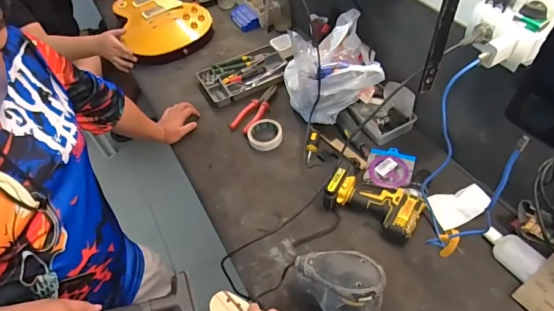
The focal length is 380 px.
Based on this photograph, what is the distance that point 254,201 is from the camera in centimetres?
94.3

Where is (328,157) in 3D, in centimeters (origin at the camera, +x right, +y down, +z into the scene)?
(13.3, 0.6, 99.2)

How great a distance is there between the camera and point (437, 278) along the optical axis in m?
0.78

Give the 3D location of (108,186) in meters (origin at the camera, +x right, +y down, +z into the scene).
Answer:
(-0.873, 0.161, 1.997)

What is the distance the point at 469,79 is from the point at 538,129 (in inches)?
14.32

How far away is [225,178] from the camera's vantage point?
995 mm

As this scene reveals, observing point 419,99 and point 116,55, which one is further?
point 116,55

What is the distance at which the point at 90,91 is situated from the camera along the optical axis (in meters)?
0.79

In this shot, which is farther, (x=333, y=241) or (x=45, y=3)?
(x=45, y=3)

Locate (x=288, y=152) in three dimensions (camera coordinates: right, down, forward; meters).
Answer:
(0.029, -0.009, 1.022)

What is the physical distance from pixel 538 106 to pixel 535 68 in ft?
0.14

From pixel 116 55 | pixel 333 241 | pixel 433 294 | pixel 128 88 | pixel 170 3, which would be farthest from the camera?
pixel 128 88

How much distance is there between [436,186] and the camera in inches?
37.72

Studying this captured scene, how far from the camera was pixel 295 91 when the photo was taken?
3.476 ft

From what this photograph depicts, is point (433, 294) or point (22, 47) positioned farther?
point (433, 294)

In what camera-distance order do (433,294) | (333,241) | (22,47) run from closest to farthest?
(22,47), (433,294), (333,241)

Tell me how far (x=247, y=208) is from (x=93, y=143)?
1.38 metres

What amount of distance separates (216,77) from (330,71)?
0.46m

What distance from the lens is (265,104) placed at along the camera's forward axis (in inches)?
44.42

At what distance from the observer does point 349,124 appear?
103.3cm

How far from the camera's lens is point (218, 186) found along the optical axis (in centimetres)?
98.1

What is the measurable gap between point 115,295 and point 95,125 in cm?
36.8

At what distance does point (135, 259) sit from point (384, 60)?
0.82m
